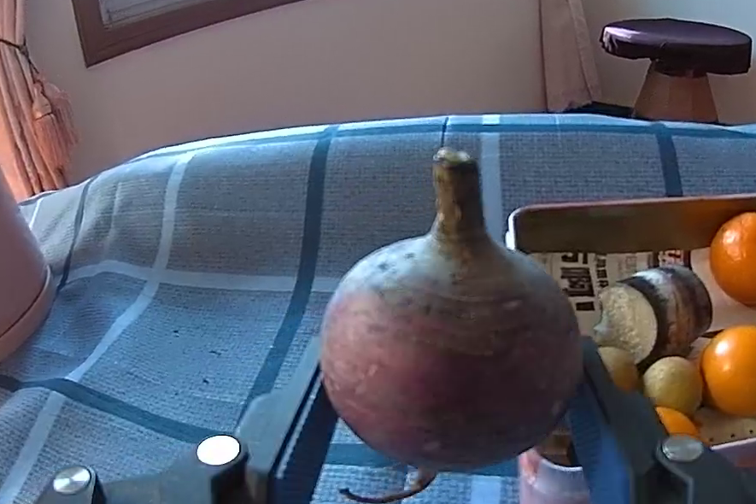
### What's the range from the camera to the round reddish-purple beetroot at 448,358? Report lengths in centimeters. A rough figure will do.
Looks like 8 centimeters.

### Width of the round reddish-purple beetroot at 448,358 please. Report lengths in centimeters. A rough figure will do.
It's about 5 centimeters across.

